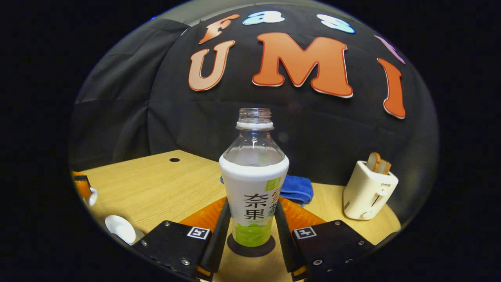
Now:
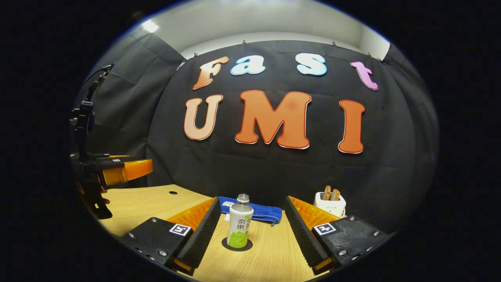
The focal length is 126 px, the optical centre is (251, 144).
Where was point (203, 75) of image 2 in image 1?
[210, 30]
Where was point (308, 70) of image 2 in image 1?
[335, 26]
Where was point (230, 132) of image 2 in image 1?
[245, 75]
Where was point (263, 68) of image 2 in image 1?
[282, 18]
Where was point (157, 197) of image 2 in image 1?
[155, 167]
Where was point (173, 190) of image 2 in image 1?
[176, 156]
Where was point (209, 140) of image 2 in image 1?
[218, 88]
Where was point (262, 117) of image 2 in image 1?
[288, 56]
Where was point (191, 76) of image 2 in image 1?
[197, 35]
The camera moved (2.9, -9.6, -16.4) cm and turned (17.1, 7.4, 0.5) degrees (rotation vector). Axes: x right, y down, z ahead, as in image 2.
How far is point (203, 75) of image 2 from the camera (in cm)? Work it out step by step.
Same point in image 1: (210, 30)
Lens distortion: too large to triangulate
Depth ≈ 84.4 cm
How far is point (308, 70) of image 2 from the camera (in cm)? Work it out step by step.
Same point in image 1: (335, 26)
Lens distortion: too large to triangulate
Depth ≈ 59.6 cm
